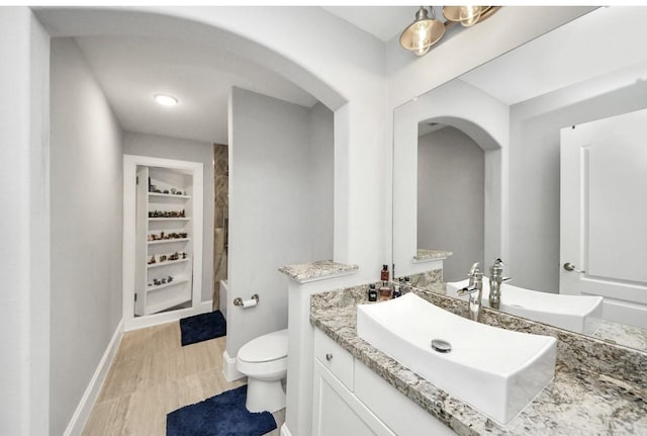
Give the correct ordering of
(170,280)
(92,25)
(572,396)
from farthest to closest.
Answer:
(170,280) → (92,25) → (572,396)

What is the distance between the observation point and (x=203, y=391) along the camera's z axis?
188cm

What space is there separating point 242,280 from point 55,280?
41.6 inches

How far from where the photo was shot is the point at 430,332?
103 centimetres

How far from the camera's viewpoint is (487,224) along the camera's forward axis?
46.1 inches

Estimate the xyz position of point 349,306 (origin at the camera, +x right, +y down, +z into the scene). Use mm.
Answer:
(151, 514, 1403)

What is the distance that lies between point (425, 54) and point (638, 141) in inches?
38.2

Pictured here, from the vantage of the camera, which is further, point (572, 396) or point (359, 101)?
point (359, 101)

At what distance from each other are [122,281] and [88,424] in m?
1.66

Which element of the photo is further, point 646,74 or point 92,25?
point 92,25

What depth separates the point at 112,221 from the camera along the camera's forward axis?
2.40m

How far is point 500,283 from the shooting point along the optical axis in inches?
41.9

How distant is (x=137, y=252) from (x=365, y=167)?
10.6 ft

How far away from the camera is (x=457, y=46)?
46.7 inches

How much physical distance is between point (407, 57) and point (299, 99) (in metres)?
1.07

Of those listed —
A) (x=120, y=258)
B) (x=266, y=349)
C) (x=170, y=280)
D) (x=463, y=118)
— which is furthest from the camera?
(x=170, y=280)

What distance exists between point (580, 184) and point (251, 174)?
6.44 ft

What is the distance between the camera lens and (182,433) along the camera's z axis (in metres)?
1.50

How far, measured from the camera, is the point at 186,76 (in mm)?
1832

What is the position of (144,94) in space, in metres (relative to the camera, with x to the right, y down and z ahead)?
(-1.57, -1.08, 2.10)

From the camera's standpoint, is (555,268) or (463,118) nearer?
(555,268)

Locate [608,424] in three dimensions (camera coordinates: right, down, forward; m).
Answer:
(0.71, 0.51, 0.60)

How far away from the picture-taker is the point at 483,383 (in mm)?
615
